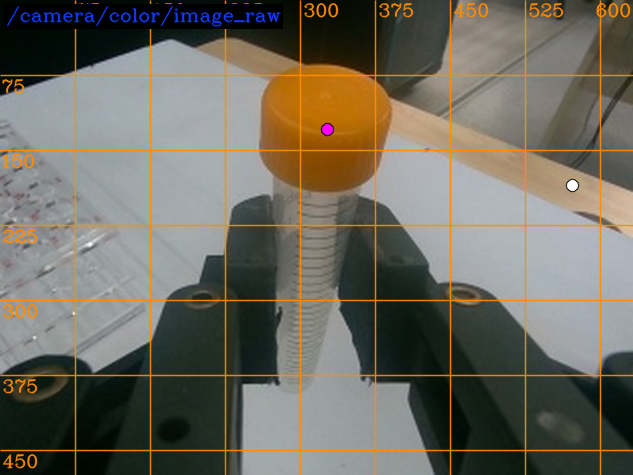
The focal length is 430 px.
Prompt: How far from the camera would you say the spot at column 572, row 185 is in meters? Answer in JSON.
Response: {"result_m": 0.433}

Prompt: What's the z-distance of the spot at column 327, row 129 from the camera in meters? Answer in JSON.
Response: {"result_m": 0.065}

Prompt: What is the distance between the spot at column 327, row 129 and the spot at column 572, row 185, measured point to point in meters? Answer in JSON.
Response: {"result_m": 0.442}

